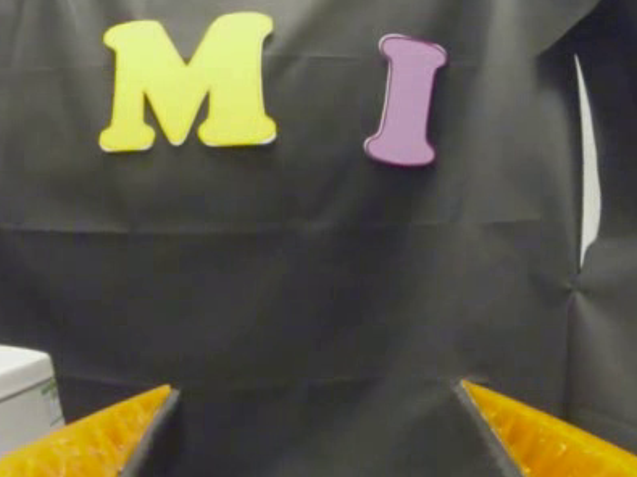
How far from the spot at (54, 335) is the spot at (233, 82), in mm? 797 mm.
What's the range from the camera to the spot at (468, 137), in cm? 104.1 cm.
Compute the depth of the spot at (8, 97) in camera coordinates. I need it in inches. 40.1 in.
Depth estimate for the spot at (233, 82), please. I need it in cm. 102.6 cm.
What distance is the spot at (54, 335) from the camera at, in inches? 43.9 in.
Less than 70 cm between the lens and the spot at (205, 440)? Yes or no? No.
